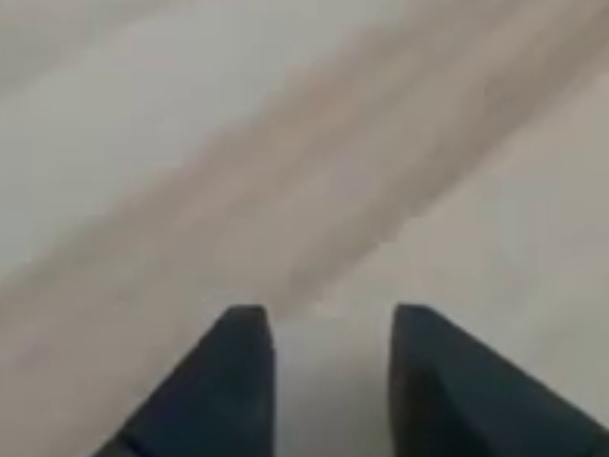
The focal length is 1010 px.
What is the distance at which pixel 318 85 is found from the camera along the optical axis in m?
0.135

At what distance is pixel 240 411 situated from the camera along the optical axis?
0.080 m

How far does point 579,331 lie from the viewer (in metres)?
0.120

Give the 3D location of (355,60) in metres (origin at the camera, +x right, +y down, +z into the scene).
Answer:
(0.007, -0.023, 0.138)

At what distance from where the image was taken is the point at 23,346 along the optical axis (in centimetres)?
11.1

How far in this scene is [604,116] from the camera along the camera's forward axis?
13.8 centimetres

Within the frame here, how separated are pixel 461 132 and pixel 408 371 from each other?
0.049m

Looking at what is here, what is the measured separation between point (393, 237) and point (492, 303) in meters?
0.014

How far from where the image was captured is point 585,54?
0.144m

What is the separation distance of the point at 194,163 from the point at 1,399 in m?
0.037

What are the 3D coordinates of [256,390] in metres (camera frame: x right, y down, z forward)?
(-0.004, 0.014, 0.086)

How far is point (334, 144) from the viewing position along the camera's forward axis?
0.427 feet

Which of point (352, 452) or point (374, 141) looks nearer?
point (352, 452)

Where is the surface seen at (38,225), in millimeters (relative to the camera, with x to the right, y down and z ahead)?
(-32, 0, 119)

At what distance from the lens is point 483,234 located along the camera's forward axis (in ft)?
0.412

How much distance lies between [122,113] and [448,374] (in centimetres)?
6.1

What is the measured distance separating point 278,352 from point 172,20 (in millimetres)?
51

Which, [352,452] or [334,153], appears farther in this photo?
[334,153]

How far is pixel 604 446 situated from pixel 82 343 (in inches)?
2.34

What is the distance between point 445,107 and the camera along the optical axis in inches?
5.34
